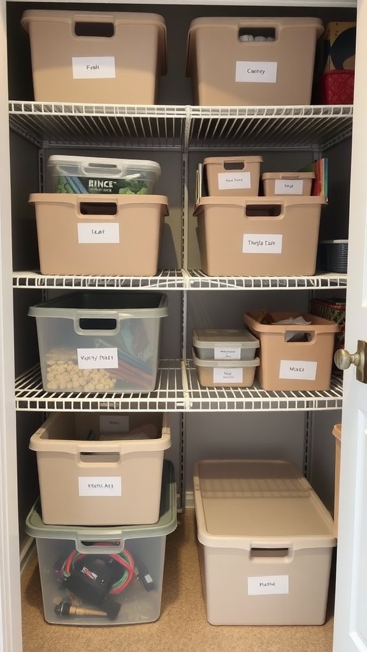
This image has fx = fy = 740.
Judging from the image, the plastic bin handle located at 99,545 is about 13 cm long.
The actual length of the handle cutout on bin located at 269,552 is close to 12 cm.
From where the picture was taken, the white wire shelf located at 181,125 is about 222 cm away.
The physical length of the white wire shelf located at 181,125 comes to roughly 101 cm.
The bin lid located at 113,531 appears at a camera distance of 204 cm.
